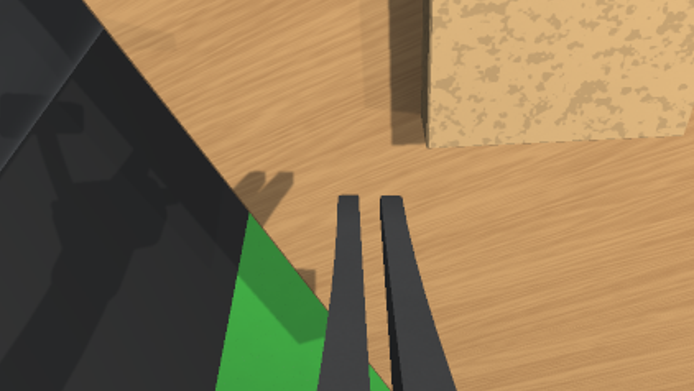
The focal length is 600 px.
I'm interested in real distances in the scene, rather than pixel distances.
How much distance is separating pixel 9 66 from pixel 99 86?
1.268ft

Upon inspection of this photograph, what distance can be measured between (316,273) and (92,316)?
452mm

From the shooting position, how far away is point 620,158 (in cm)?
25.6

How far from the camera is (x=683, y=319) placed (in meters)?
0.33

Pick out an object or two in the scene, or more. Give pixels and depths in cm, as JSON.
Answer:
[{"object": "box", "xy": [576, 4], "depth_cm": 18.7}]

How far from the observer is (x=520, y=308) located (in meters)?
0.32

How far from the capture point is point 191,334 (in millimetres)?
814

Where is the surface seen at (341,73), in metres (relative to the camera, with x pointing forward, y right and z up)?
(0.230, -0.002, 0.047)

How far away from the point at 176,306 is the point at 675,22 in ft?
2.38

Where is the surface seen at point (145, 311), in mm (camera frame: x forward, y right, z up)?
(742, -249, -143)

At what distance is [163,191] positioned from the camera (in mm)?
862

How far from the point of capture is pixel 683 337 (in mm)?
336

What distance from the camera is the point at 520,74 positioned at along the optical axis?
0.20m

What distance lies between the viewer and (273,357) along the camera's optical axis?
148.3cm
